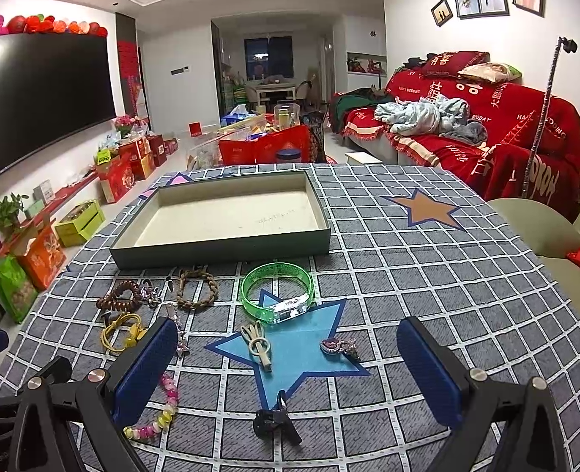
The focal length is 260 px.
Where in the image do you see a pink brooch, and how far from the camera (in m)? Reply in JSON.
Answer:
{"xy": [337, 346], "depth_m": 0.198}

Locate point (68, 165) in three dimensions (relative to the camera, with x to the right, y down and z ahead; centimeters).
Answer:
(-202.6, -67.7, 168.0)

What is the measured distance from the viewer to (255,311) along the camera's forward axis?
23.2 centimetres

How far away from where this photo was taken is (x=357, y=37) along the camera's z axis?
356.2 centimetres

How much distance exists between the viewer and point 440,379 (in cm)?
6.4

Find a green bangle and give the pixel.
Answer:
[278,293]

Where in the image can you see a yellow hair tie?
[122, 331]

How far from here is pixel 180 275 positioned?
0.948ft

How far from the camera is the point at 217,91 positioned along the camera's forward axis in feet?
13.77

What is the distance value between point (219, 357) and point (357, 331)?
0.407ft

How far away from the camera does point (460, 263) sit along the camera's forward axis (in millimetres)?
284

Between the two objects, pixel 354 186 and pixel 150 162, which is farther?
pixel 150 162

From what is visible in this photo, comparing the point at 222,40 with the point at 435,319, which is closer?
the point at 435,319

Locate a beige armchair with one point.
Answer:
(555,244)

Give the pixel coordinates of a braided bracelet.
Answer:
(198, 287)

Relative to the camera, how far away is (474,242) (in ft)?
1.04

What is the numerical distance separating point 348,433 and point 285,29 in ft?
20.99

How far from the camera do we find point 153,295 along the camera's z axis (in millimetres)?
259

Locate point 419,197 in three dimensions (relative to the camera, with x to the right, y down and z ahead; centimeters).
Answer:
(24.3, -7.3, 44.4)

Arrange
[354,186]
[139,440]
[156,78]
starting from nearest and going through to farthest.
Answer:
[139,440] → [354,186] → [156,78]

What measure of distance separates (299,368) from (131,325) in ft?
0.58

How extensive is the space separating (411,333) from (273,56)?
20.310ft

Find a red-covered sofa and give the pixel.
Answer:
(511, 162)
